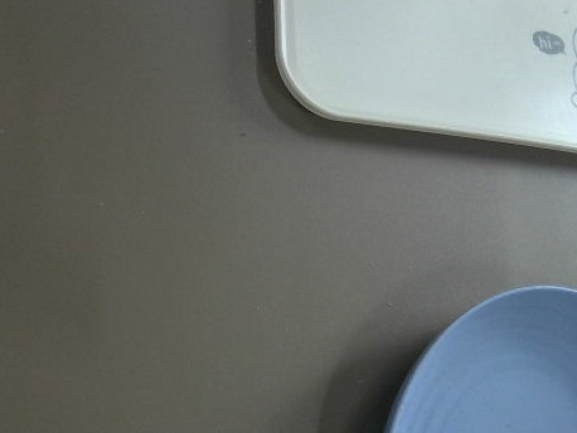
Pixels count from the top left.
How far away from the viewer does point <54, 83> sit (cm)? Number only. 26.8
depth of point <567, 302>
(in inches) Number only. 13.1
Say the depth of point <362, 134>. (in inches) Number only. 13.1
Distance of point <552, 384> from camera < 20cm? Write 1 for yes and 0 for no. 0
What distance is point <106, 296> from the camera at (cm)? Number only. 25.6
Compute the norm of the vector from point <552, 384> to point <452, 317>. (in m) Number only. 0.074
